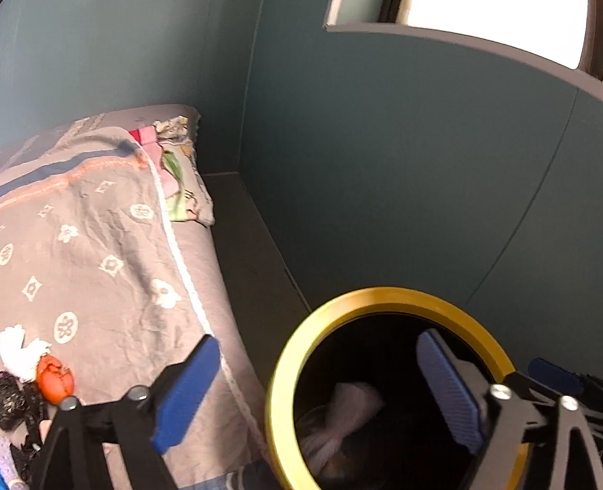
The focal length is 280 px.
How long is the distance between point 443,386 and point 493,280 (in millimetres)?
329

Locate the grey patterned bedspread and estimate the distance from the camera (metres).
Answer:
[94,249], 0.342 metres

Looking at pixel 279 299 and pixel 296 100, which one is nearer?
pixel 296 100

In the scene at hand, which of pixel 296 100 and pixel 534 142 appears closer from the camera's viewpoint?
pixel 534 142

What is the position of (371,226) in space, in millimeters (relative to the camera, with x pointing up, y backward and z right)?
(40, -585, 151)

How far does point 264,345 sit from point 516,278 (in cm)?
70.9

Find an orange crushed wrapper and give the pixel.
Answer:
(54, 381)

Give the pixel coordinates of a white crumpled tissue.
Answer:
[345,423]

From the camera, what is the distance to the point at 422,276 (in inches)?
18.19

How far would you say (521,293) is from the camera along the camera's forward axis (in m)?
0.284

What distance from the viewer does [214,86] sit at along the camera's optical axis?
128.0 centimetres

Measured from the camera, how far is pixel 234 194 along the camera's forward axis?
146.8cm

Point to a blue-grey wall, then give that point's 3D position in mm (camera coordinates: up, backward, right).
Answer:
(408, 159), at (158, -457, 191)

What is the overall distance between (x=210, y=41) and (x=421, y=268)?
1.463 m

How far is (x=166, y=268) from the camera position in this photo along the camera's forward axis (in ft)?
1.113

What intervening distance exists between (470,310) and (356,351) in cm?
22.0

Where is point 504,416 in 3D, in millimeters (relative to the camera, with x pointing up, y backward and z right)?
(-51, -53, 61)

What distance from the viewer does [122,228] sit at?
36.4 centimetres

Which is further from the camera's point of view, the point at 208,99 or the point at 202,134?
the point at 202,134

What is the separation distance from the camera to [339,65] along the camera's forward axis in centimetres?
59.1

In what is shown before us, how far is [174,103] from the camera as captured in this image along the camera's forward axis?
1.232 metres
